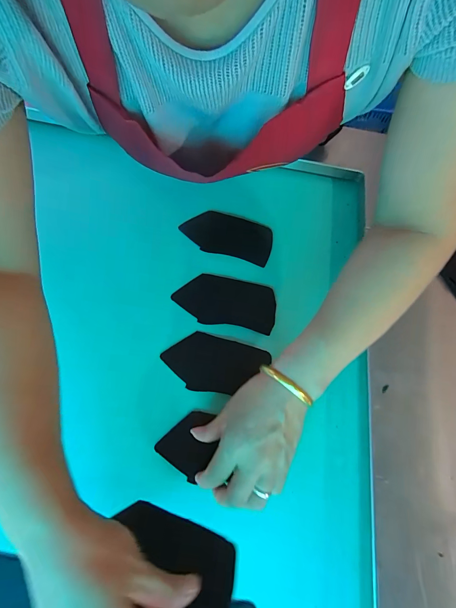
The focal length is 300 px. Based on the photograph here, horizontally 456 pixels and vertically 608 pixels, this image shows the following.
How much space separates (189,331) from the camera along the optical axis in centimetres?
38.3

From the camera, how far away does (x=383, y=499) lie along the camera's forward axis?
31.3cm

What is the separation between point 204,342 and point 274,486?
0.557 feet

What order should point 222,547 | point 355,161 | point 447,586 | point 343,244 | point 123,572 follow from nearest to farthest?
point 123,572
point 222,547
point 447,586
point 343,244
point 355,161

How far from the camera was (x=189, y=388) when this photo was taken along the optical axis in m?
0.354

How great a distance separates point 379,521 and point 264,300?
267 mm

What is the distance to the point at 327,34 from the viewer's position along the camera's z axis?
0.180 m

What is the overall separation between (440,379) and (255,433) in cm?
24.4

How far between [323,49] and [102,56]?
0.139 m

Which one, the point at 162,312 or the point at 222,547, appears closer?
the point at 222,547

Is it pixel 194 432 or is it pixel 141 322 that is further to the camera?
pixel 141 322

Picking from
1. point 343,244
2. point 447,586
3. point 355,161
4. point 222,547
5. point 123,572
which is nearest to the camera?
point 123,572

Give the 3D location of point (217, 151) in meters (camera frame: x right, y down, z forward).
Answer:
(-0.010, -0.143, 0.283)

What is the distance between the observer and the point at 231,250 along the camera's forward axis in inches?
17.15

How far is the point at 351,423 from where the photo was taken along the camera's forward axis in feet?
1.176

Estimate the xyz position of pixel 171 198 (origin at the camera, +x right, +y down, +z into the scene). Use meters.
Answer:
(-0.082, -0.152, 0.437)

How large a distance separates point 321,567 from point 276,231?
0.403m

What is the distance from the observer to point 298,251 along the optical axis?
444 mm

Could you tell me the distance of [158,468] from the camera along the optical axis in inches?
12.77

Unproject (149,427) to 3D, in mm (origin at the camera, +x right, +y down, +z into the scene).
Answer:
(-88, 138, 340)

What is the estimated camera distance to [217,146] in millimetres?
278

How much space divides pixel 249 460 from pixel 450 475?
230 millimetres

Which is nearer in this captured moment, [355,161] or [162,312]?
[162,312]
